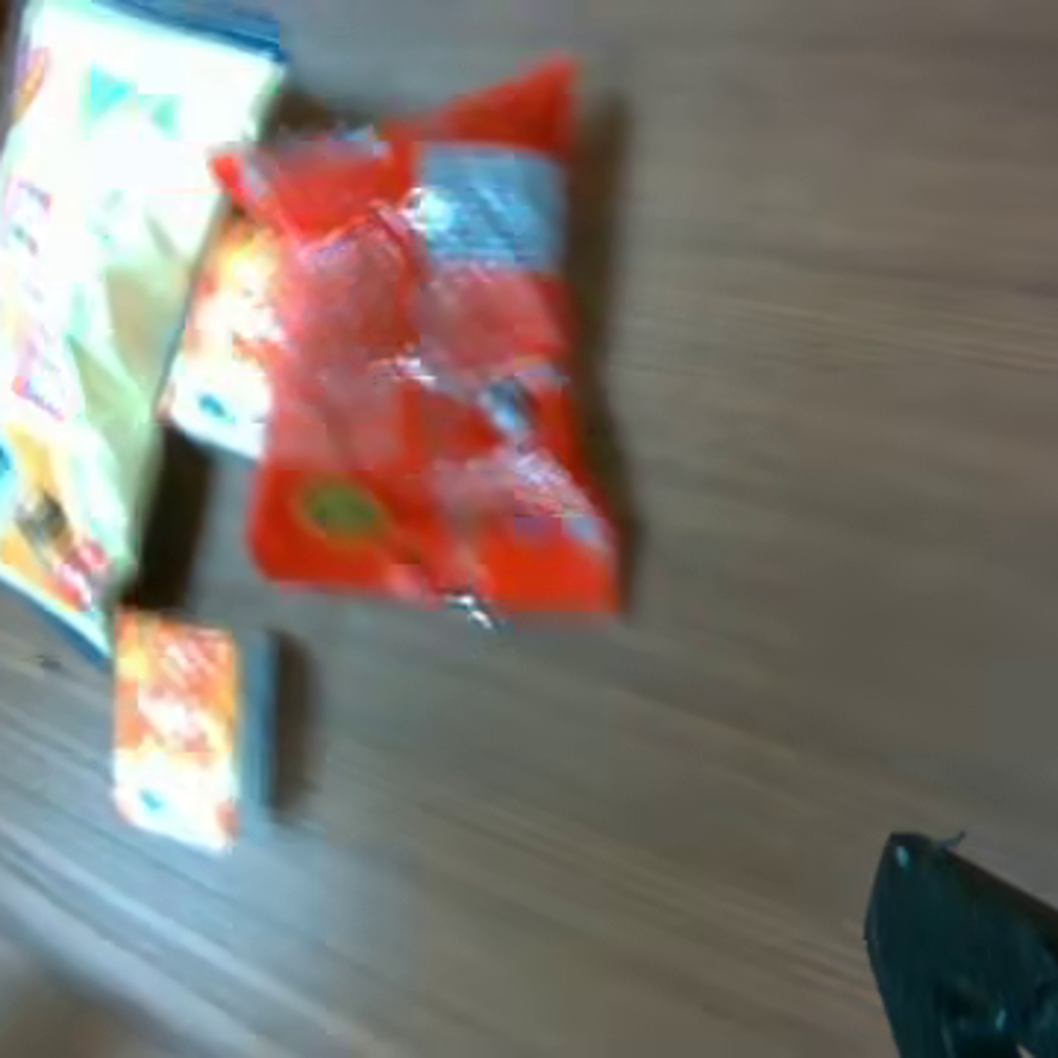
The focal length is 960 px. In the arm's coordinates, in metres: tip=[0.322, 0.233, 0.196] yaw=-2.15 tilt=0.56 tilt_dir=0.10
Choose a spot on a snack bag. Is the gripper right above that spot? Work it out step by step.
Snack bag: pixel (424, 504)
Going straight down, the gripper lands at: (667, 646)
Offset right in the picture: about -0.063 m
Offset up in the picture: about 0.042 m
Picture right, in the arm's axes = (cos(yaw), sin(yaw)) = (cos(-2.15), sin(-2.15)) = (-0.547, -0.837)
Picture up, in the arm's axes = (-sin(yaw), cos(yaw)) = (0.837, -0.547)
Move = offset right * picture right + offset up * picture up = -0.063 * (-0.547, -0.837) + 0.042 * (0.837, -0.547) = (0.070, 0.030) m
Goal = tip + move = (0.322, 0.233) + (0.070, 0.030) = (0.392, 0.263) m
Length of the move = sqrt(0.070^2 + 0.030^2) = 0.076 m
Lined up (within 0.02 m)? 0.076 >= 0.02, so no
